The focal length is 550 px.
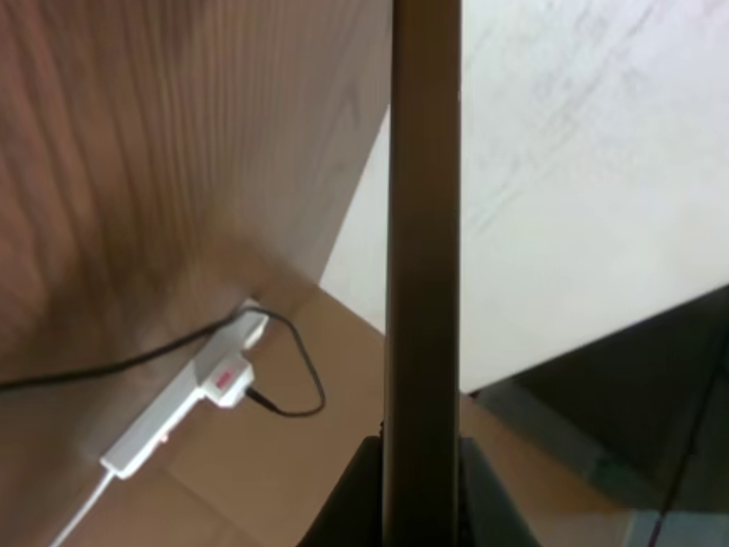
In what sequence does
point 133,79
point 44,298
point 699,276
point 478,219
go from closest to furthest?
point 133,79
point 44,298
point 699,276
point 478,219

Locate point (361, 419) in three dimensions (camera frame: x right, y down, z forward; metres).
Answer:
(-0.003, 0.269, 1.014)

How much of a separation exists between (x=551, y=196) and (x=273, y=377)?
2.220 feet

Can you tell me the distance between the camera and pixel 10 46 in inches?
5.93

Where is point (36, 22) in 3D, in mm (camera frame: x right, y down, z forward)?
(-85, -65, 151)

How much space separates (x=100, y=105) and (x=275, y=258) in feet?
1.321

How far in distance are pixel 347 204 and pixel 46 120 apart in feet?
1.911

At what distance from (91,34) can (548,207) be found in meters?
0.438

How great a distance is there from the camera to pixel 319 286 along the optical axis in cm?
109.3

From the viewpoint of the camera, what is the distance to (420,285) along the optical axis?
6.7 centimetres

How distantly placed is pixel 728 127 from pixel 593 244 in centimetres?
18.7

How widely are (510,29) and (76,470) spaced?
49.8 centimetres

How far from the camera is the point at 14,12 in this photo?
5.68 inches

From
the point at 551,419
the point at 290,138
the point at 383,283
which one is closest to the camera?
the point at 290,138

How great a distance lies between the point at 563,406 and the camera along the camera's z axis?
41.31 inches

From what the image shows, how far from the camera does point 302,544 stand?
0.199 feet

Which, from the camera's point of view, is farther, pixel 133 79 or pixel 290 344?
pixel 290 344

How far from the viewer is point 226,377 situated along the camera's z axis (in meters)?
0.550

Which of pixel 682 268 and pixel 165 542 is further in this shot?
pixel 165 542

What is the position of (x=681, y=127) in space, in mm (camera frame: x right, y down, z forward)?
(230, -107, 373)

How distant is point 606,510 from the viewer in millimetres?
984

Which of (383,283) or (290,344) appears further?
(290,344)

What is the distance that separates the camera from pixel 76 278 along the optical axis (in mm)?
260
